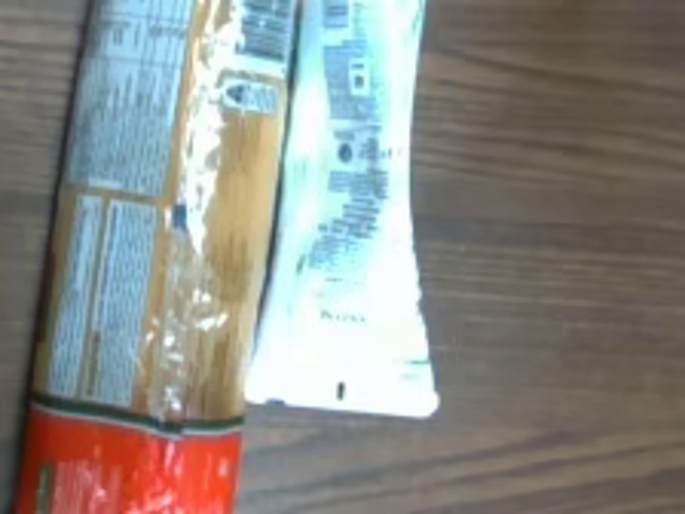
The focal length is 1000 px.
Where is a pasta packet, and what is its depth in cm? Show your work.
Position in the image: (129, 472)
Edge pixels: (66, 163), (272, 192)
Size in pixels = √((272 − 66)² + (192 − 163)²) = 208 px
True size ≈ 7.7 cm
Distance from the camera = focal length × true size / size in pixels = 1000 × 7.7 / 208 = 37.0 cm
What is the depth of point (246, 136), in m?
0.369
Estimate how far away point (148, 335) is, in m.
0.361
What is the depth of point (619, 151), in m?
0.435
